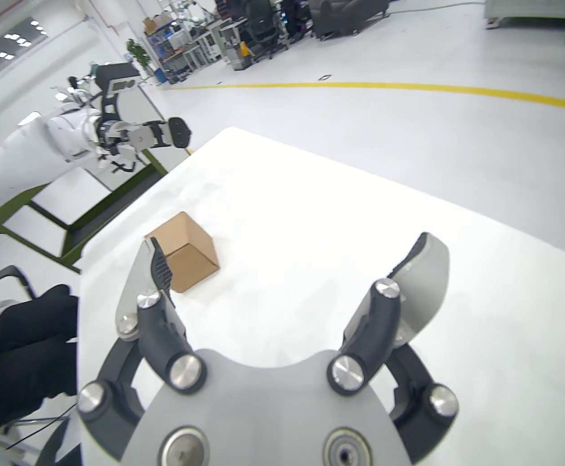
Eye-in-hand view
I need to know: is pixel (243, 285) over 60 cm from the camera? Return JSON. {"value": false}
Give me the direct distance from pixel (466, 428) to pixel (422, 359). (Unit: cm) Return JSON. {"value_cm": 5.9}
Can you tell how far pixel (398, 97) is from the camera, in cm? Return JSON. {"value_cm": 147.9}
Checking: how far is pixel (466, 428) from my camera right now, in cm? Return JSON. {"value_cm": 15.9}
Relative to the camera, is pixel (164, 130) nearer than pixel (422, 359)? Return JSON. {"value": false}
